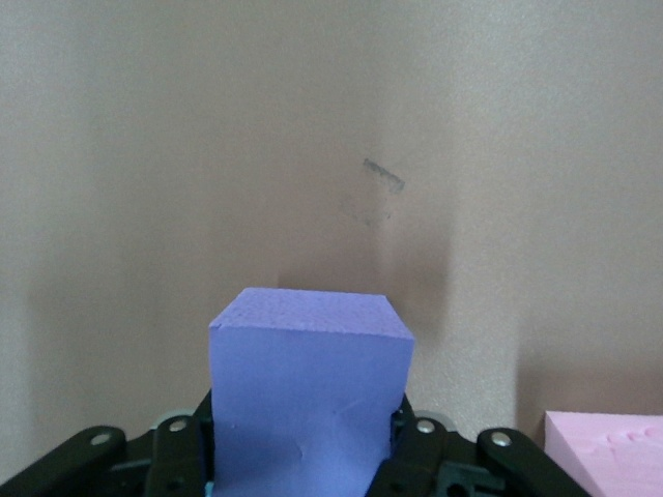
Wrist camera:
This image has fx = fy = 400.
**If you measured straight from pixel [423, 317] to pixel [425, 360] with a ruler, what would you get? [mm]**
19 mm.

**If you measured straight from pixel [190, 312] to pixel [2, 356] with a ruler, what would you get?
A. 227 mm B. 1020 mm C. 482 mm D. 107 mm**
D

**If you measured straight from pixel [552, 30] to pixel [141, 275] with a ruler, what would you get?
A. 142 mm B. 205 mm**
B

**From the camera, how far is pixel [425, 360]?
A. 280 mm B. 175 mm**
B

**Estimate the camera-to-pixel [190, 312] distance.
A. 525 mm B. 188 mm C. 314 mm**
B

